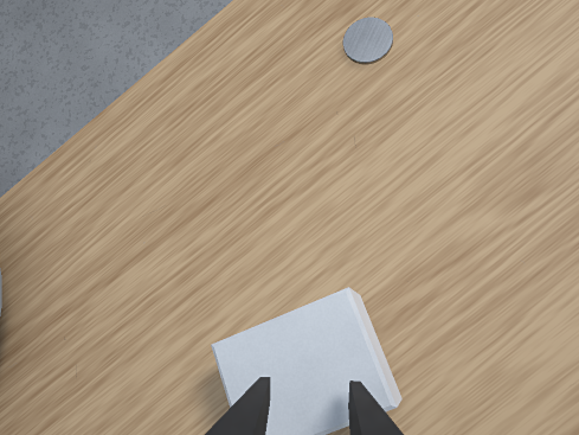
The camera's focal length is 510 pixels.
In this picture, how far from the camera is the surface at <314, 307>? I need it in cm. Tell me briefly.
The distance from the camera to the surface at <314, 307> is 16.5 centimetres.
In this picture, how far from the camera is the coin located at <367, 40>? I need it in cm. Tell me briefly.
The distance from the camera to the coin located at <367, 40> is 21.5 centimetres.
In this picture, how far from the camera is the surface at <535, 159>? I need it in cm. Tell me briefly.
The distance from the camera to the surface at <535, 159> is 18.6 centimetres.
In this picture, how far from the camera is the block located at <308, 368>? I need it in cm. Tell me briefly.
The distance from the camera to the block located at <308, 368> is 16.1 centimetres.
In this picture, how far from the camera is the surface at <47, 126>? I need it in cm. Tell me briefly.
The distance from the camera to the surface at <47, 126> is 25.3 centimetres.
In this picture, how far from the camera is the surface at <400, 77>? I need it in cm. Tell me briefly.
The distance from the camera to the surface at <400, 77> is 20.9 centimetres.
